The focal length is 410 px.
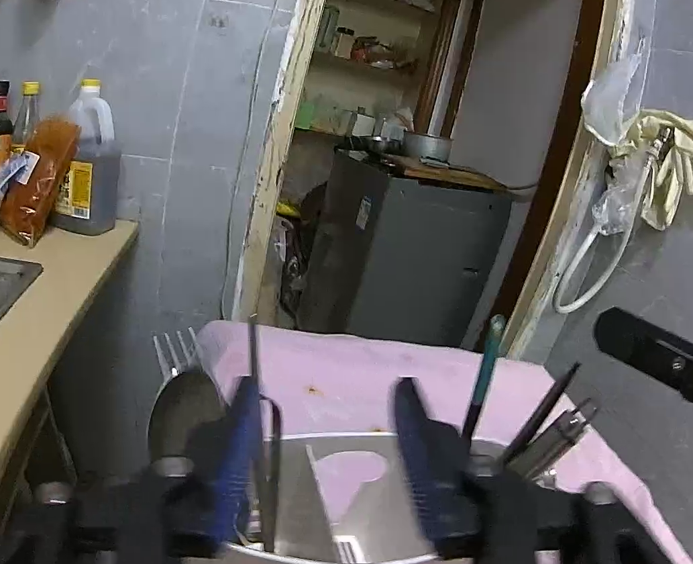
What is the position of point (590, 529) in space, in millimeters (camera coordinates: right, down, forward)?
(46, 45, 57)

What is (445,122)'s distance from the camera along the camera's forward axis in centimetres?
182.0

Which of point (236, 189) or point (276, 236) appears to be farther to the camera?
point (276, 236)

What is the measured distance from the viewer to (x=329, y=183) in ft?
5.125

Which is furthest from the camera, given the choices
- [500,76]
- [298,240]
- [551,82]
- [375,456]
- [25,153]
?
[298,240]

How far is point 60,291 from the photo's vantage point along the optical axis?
413 mm

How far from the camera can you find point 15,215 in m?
0.468

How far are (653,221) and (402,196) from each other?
681 mm

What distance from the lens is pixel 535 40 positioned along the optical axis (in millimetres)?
1202

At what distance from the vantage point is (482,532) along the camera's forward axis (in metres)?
0.061

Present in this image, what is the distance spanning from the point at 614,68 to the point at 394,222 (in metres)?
0.746

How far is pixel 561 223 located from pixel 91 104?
3.306 ft

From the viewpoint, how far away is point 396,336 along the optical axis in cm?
136.9

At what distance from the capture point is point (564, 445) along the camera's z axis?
0.177 meters

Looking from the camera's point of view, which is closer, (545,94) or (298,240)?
(545,94)

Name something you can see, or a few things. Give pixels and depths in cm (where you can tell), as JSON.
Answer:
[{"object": "spoon", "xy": [180, 413]}, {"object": "thin metal utensil", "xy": [255, 360]}, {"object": "pink cloth", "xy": [367, 373], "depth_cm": 44.0}]

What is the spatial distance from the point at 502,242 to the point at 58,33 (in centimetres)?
136.8

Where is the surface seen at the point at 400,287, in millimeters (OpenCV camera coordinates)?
(169, 18, 1284)
